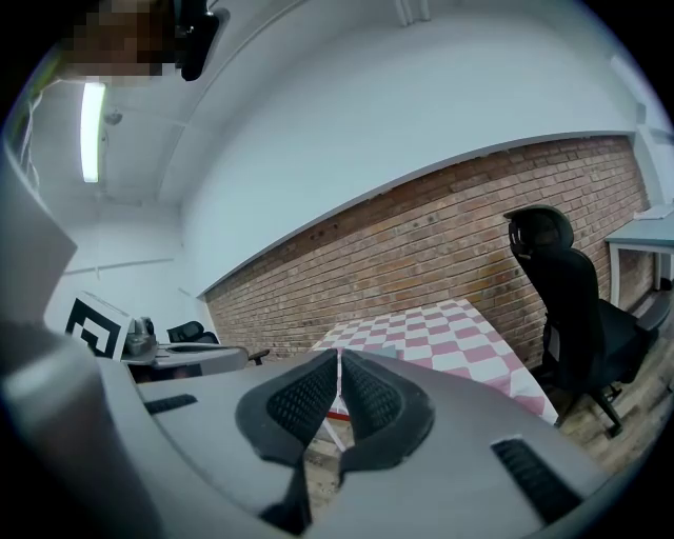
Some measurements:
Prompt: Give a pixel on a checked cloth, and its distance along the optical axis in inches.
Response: (428, 328), 22.7in

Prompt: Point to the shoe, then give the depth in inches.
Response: I'd need a view that shows the shoe, and this one doesn't.

